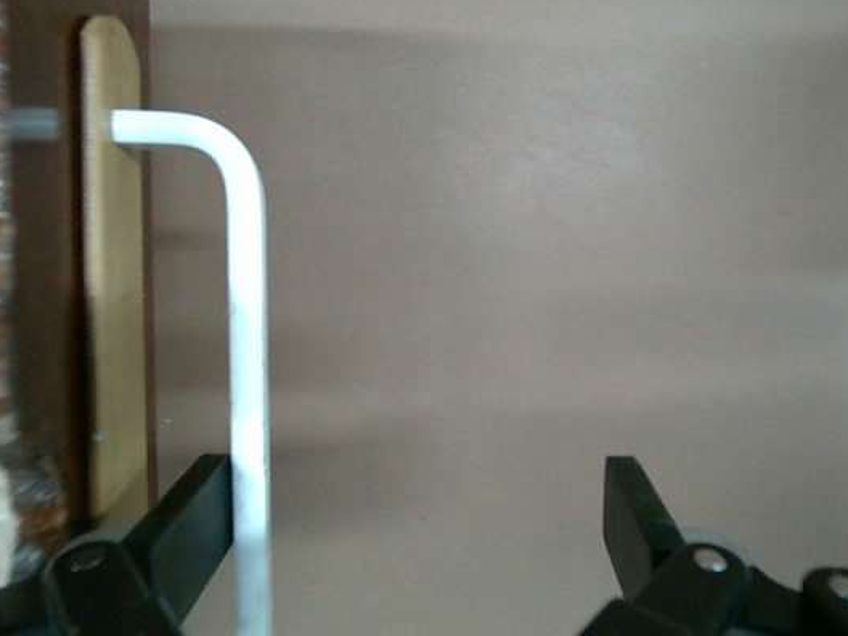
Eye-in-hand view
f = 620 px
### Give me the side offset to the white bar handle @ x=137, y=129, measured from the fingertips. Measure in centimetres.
left by 6.1 centimetres

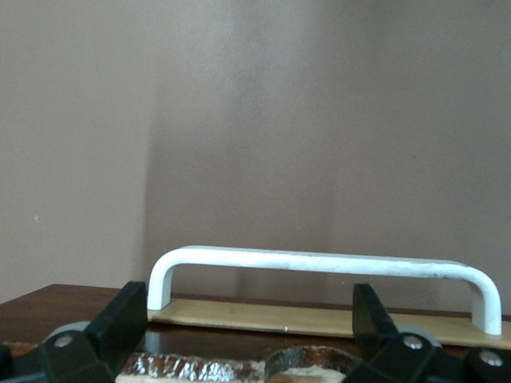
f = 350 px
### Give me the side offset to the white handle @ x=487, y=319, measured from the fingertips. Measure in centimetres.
right by 12.1 centimetres

